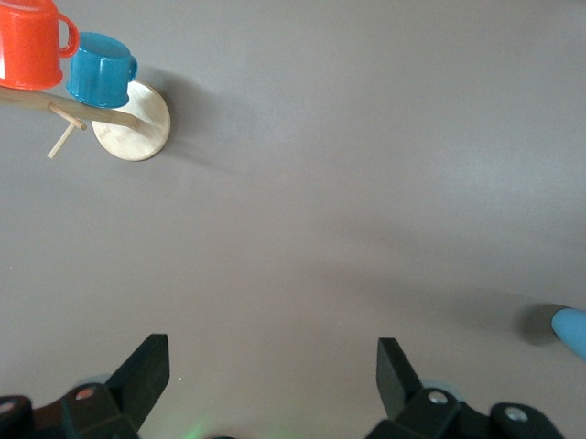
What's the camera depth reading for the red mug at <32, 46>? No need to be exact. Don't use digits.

three hundred eighteen millimetres

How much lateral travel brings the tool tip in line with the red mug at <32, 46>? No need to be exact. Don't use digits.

left two hundred twenty-eight millimetres

